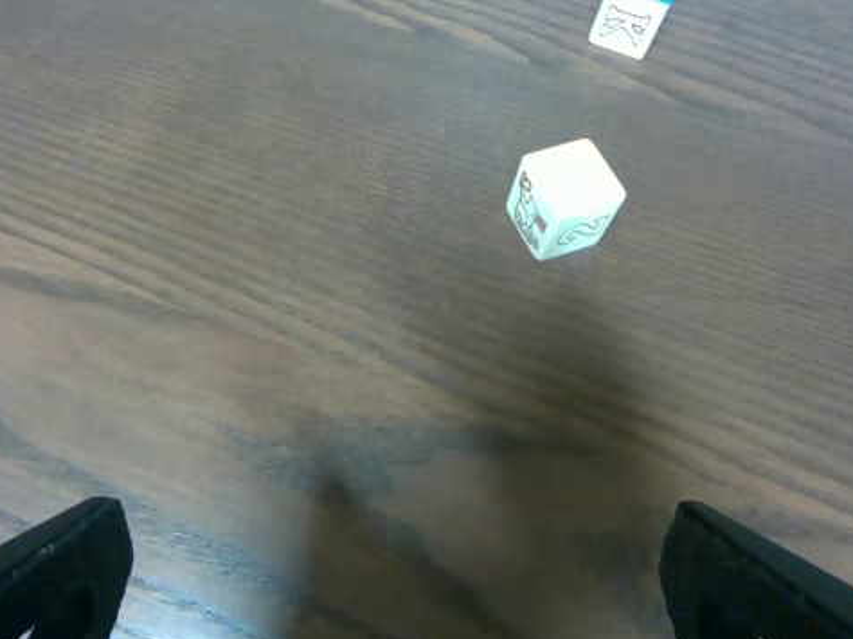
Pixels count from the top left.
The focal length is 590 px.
> Planning a pinch grasp on the white block located at (569, 195): how wide is it in centimeters? A rough figure will do. Reply in plain English.
Close to 4 cm.
> Let me know the depth of the white block located at (569, 195). Answer in centimeters. A rough figure will do. Reply in plain English.
About 21 cm.
